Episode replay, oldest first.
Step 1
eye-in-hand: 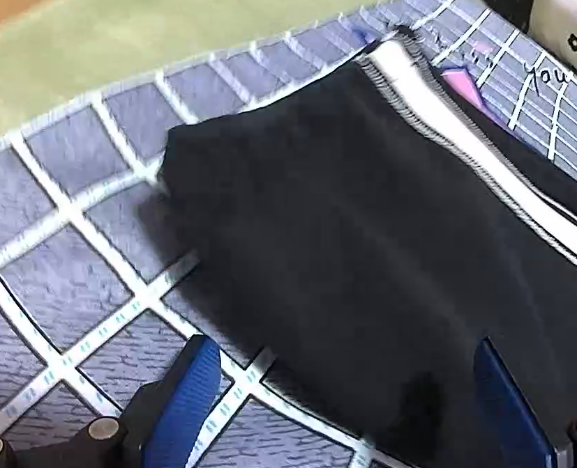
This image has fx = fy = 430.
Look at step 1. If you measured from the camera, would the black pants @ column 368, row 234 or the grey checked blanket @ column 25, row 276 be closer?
the grey checked blanket
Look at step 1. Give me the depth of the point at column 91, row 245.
13.4 centimetres
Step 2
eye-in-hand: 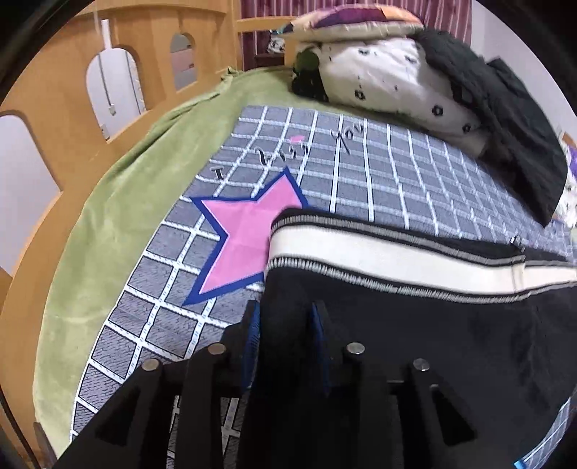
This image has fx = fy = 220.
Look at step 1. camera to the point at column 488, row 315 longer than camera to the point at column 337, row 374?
yep
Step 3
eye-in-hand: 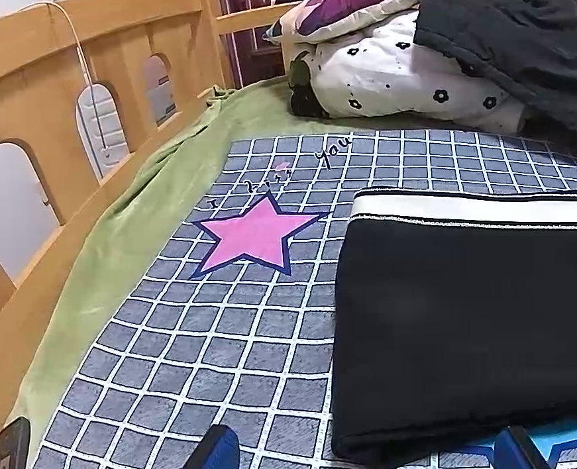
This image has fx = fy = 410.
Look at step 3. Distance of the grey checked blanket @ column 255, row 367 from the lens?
35.1 centimetres
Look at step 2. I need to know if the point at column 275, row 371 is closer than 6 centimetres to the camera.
nope
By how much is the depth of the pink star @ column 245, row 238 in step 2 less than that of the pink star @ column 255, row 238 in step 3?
31.9 centimetres
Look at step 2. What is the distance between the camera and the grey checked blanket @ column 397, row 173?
27.7 centimetres
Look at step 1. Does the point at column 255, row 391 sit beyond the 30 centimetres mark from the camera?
nope
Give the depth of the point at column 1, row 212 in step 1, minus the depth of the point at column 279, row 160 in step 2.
-15.9 centimetres
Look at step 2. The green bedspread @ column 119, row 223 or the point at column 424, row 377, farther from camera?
the green bedspread @ column 119, row 223
